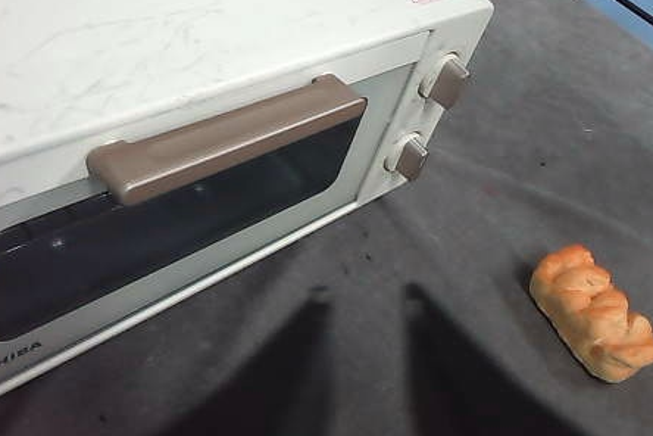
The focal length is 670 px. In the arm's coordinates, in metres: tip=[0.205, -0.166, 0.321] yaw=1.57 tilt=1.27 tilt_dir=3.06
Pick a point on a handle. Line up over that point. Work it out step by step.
Handle: at (141, 170)
Where the gripper would land: below the picture
Gap right in the picture ≈ -0.071 m
Gap up in the picture ≈ 0.124 m
Picture right, in the arm's axes = (cos(yaw), sin(yaw)) = (cos(1.57), sin(1.57)) = (0.001, 1.000)
Picture up, in the arm's axes = (-sin(yaw), cos(yaw)) = (-1.000, 0.001)
Move = gap right * picture right + gap up * picture up = -0.071 * (0.001, 1.000) + 0.124 * (-1.000, 0.001) = (-0.124, -0.071) m
Goal = tip + move = (0.205, -0.166) + (-0.124, -0.071) = (0.081, -0.237) m
Distance to move = sqrt((-0.124)^2 + (-0.071)^2) = 0.143 m
Lined up before the move (within 0.02 m)? 0.143 >= 0.02, so no
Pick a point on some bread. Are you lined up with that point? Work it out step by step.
Bread: at (609, 336)
Where the gripper would land: below the picture
Gap right in the picture ≈ 0.245 m
Gap up in the picture ≈ 0.218 m
Picture right, in the arm's axes = (cos(yaw), sin(yaw)) = (cos(1.57), sin(1.57)) = (0.001, 1.000)
Picture up, in the arm's axes = (-sin(yaw), cos(yaw)) = (-1.000, 0.001)
Move = gap right * picture right + gap up * picture up = 0.245 * (0.001, 1.000) + 0.218 * (-1.000, 0.001) = (-0.218, 0.245) m
Goal = tip + move = (0.205, -0.166) + (-0.218, 0.245) = (-0.013, 0.079) m
Distance to move = sqrt((-0.218)^2 + 0.245^2) = 0.328 m
Lined up (within 0.02 m)? 0.328 >= 0.02, so no
